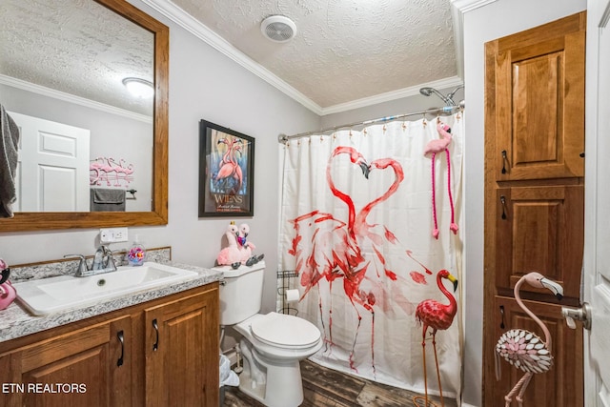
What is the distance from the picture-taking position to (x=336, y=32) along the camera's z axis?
169 centimetres

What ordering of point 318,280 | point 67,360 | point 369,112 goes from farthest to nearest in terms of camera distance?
point 369,112 → point 318,280 → point 67,360

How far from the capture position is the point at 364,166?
1.92 metres

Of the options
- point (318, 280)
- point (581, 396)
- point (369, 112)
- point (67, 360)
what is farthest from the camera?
point (369, 112)

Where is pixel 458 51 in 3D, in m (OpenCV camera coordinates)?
(1.05, -1.04, 1.78)

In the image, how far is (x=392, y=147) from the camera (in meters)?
1.82

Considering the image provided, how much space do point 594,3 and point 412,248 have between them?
53.3 inches

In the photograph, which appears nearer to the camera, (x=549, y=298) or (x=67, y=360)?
(x=67, y=360)

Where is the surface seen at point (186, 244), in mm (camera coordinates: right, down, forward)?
(-741, 256, 1620)

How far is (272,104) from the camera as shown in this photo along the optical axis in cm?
229

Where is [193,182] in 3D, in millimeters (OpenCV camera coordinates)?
(-718, -134, 1663)

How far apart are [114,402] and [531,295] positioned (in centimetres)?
176

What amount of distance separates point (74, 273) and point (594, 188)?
1.83 m

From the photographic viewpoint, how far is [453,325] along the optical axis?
158cm

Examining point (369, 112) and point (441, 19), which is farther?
point (369, 112)

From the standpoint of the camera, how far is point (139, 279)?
4.19 ft

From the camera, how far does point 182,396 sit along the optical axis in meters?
1.10

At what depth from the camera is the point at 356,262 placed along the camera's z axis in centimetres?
193

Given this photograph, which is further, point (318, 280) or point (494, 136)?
point (318, 280)

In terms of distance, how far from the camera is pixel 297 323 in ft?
5.57

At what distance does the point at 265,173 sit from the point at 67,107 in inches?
51.6

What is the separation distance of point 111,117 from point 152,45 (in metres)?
0.48

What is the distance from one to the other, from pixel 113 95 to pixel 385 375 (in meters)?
2.38
